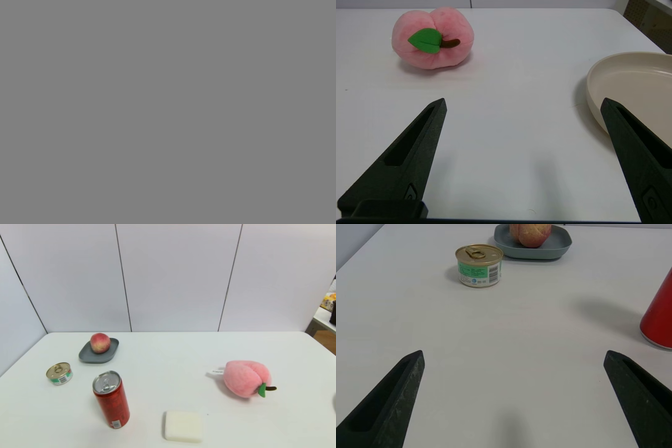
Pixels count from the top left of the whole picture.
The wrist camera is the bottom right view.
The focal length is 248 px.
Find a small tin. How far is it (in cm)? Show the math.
Position in the image: (479, 265)
Edge pixels: (458, 267), (501, 264)
Size in pixels = sqrt((501 - 458)**2 + (267 - 264)**2) = 43 px
Actual size ~ 5.8 cm
Depth = focal length * actual size / size in pixels = 248 * 5.8 / 43 = 33.5 cm
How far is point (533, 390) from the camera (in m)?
0.221
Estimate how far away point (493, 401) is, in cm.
21.2
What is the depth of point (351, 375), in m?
0.231
